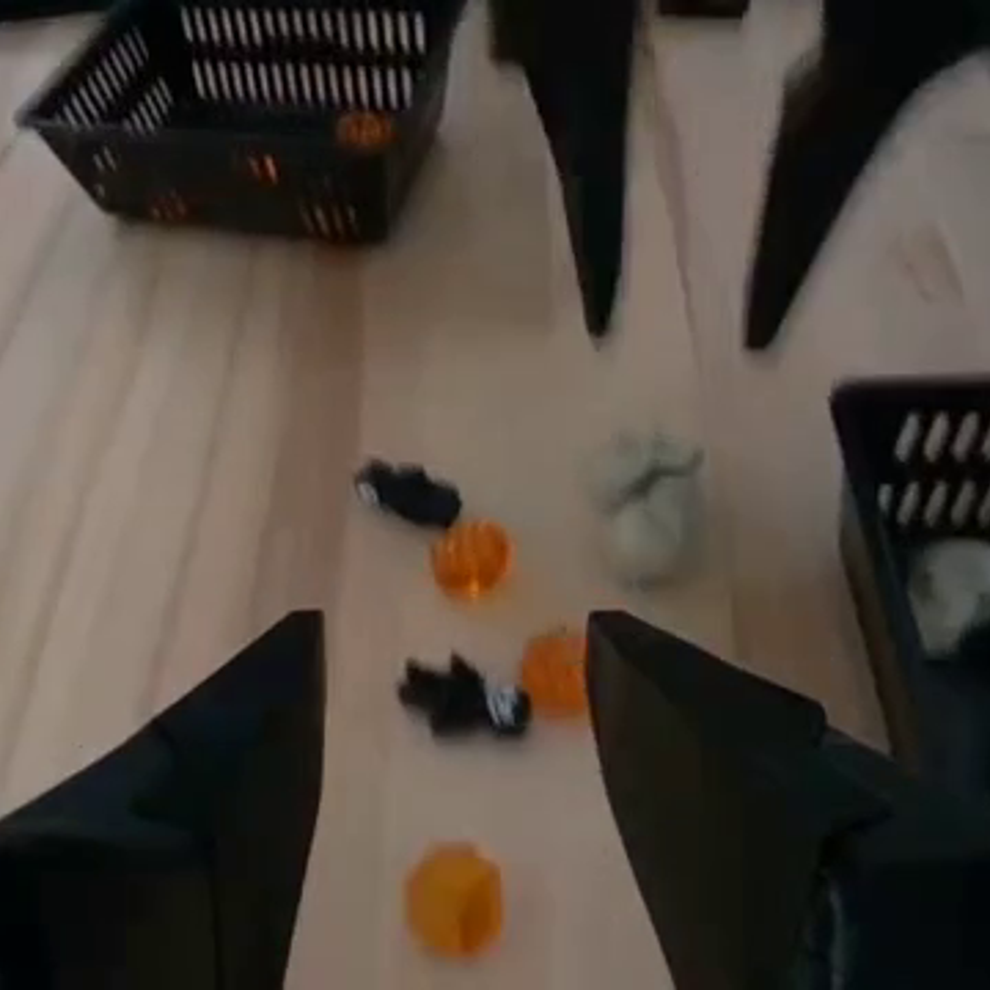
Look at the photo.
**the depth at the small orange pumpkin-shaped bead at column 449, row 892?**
20 centimetres

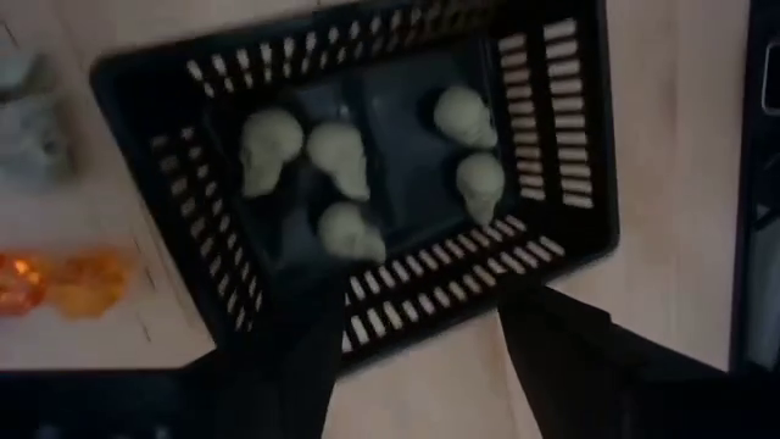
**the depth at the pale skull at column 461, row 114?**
16 centimetres

